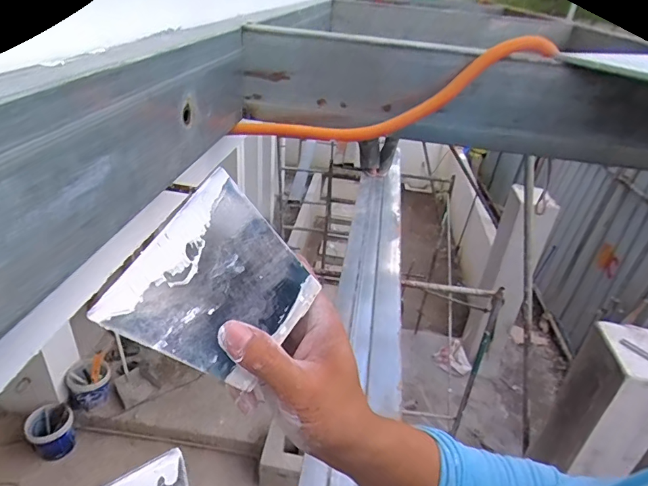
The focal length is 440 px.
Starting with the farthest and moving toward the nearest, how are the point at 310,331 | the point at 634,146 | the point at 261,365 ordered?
the point at 634,146 → the point at 310,331 → the point at 261,365

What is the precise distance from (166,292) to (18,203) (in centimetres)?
13.8

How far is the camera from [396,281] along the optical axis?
2.734 m

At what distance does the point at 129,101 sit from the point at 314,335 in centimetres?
29.6

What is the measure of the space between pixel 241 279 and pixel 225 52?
0.512m

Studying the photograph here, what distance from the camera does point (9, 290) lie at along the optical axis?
302 millimetres

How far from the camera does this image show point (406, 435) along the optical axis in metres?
0.319

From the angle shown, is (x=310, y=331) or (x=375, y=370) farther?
(x=375, y=370)

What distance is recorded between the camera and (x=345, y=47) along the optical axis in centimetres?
70.3

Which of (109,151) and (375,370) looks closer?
(109,151)

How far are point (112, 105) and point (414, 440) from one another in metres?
0.374

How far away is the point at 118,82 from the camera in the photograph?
39.5 centimetres

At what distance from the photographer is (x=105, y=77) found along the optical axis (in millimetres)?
376

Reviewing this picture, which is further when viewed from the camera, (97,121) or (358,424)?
(97,121)

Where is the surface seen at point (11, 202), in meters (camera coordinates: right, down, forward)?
(-0.208, -0.027, 0.295)

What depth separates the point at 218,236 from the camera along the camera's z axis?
0.265 metres

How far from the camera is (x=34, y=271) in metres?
0.323

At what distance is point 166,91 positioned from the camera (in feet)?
1.608

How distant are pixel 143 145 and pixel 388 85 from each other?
42.2cm

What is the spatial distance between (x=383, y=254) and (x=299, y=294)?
2.640m

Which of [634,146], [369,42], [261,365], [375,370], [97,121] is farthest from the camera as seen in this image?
[375,370]

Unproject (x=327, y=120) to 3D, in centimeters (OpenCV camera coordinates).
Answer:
(0.5, -21.1, 76.1)

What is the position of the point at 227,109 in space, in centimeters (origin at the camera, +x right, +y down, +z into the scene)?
(-15.5, -21.5, 71.3)
